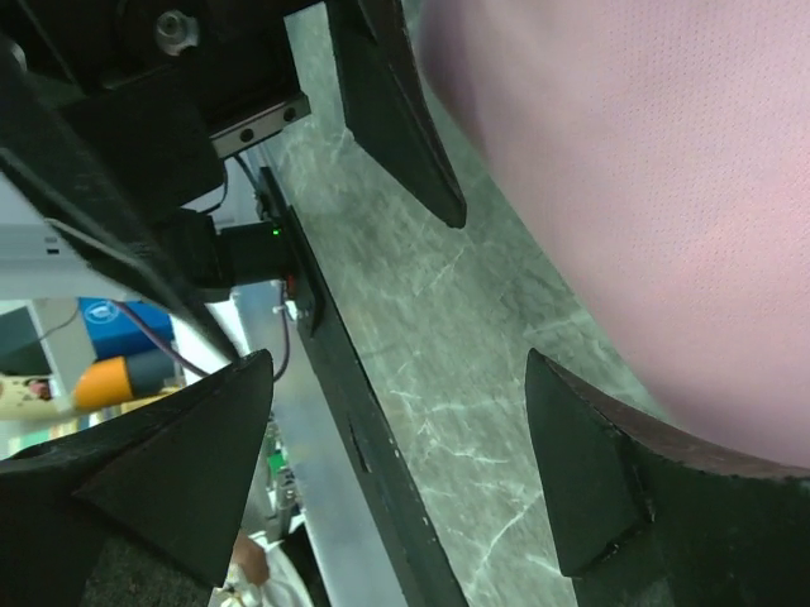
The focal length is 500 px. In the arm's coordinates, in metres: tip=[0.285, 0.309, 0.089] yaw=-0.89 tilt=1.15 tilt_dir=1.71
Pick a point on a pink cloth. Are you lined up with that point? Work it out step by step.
Pink cloth: at (639, 127)
Going straight down, the gripper lands at: (583, 315)
Gap right in the image ≈ 0.014 m
Gap up in the image ≈ 0.066 m
Image right, in the arm's axes = (cos(yaw), sin(yaw)) = (cos(-0.89), sin(-0.89)) = (0.629, -0.777)
Image up, in the arm's axes = (-sin(yaw), cos(yaw)) = (0.777, 0.629)
Move = gap right × image right + gap up × image up = 0.014 × (0.629, -0.777) + 0.066 × (0.777, 0.629) = (0.060, 0.031) m
Target = tip + move = (0.285, 0.309) + (0.060, 0.031) = (0.345, 0.340) m
Distance to move = √(0.060² + 0.031²) = 0.068 m
Lined up (within 0.02 m)? 0.068 ≥ 0.02, so no
